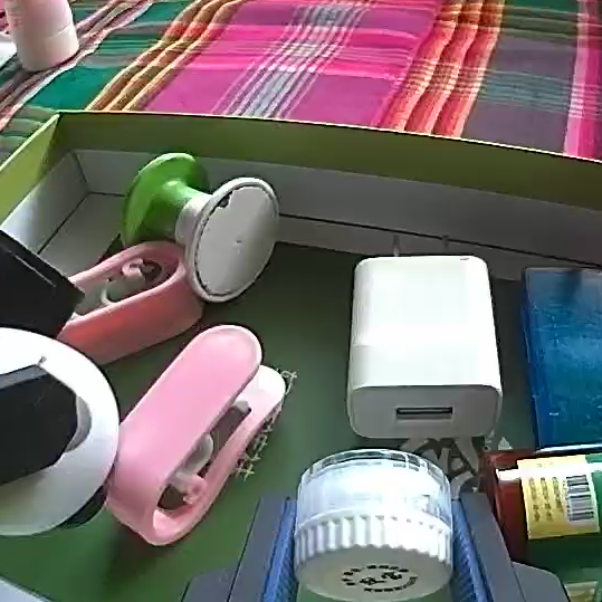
**Question:** Width of the pink clip near [169, 447] greater than 1.2 centimetres?
**Answer:** Yep

